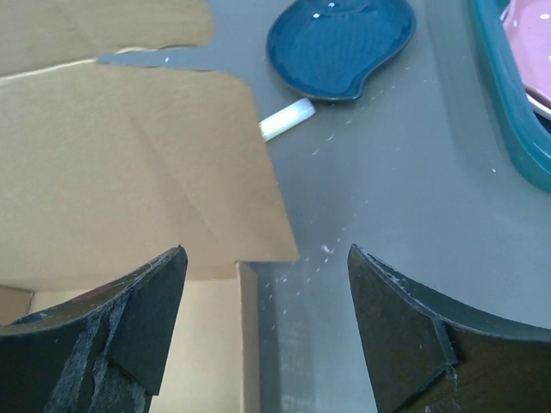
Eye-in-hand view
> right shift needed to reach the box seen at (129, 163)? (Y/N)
N
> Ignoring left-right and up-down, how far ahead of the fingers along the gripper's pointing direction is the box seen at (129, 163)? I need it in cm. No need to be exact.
about 6 cm
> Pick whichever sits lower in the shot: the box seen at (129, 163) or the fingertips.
the fingertips
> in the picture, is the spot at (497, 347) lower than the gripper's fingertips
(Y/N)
Y
